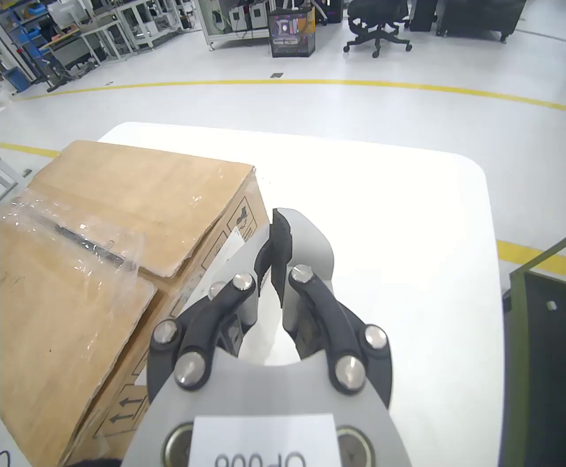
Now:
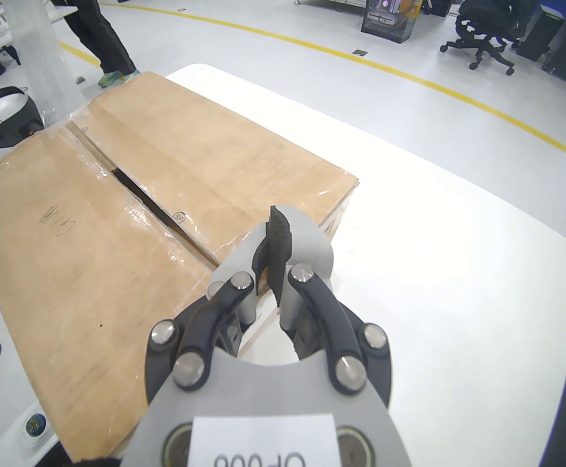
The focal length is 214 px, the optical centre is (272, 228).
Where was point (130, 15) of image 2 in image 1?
[60, 100]
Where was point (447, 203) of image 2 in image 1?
[347, 163]
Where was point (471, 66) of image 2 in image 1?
[374, 55]
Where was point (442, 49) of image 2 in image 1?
[345, 50]
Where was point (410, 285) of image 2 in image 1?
[330, 234]
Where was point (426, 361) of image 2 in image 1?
[357, 288]
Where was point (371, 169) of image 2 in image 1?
[281, 158]
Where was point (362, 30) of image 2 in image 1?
[274, 55]
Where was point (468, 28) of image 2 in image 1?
[363, 25]
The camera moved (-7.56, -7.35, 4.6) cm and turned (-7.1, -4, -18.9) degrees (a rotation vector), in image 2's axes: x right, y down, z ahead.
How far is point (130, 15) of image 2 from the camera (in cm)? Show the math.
Match in image 1: (60, 100)
Lens distortion: too large to triangulate
Estimated depth ≈ 287.5 cm
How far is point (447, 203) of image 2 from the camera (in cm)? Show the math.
Match in image 1: (347, 163)
Lens distortion: too large to triangulate
Estimated depth ≈ 32.9 cm
